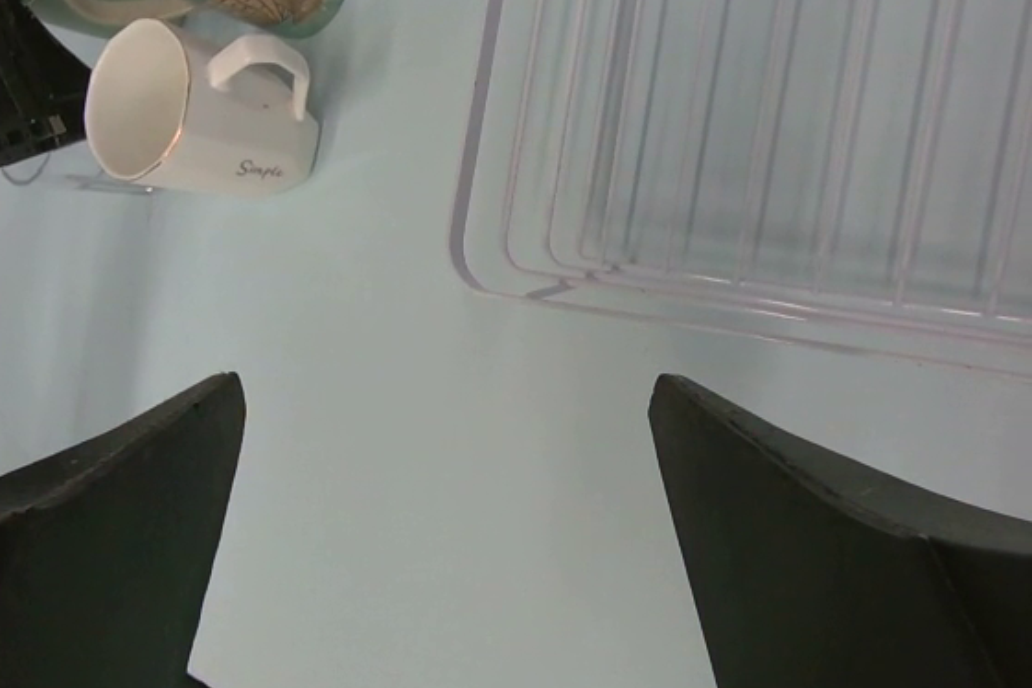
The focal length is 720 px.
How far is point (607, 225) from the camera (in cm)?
34.9
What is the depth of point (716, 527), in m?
0.115
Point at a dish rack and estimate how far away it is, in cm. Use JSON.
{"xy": [751, 109], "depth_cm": 31.7}
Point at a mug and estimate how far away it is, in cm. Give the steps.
Location: (245, 148)
Edges: (86, 94), (316, 125)
Size in the image = √((316 - 86)² + (125 - 94)²) = 232 px
Actual size ≈ 12.5 cm
Distance = focal length · actual size / size in the image = 720 · 12.5 / 232 = 38.8 cm
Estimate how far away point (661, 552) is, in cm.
33.1
